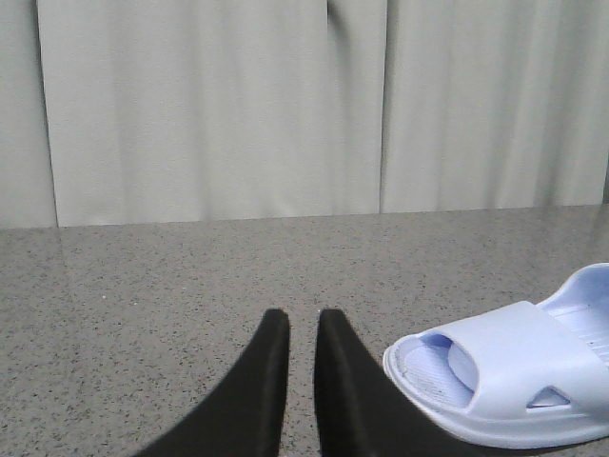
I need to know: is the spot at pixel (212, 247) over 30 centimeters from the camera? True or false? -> true
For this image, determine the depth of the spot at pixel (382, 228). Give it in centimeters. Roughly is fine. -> 64 centimeters
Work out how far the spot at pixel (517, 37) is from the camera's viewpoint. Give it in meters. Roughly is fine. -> 0.67 meters
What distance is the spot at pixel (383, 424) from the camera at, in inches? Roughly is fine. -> 3 inches
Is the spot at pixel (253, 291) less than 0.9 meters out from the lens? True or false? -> true
